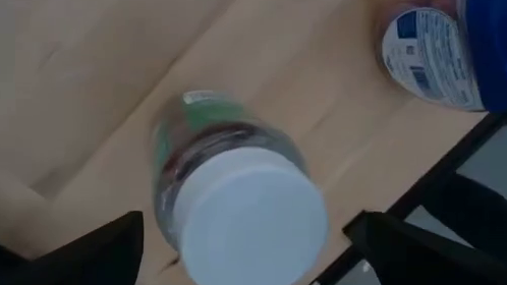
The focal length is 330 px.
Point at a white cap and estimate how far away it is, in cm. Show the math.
Position in the image: (250, 220)
Edges: (179, 244), (323, 200)
Size in the image = sqrt((323 - 179)^2 + (244 - 200)^2) = 151 px
True size: about 5.0 cm
Distance from the camera = focal length * true size / size in the image = 330 * 5.0 / 151 = 10.9 cm
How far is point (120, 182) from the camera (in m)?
0.214
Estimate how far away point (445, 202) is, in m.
0.274
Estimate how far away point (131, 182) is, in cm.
21.6
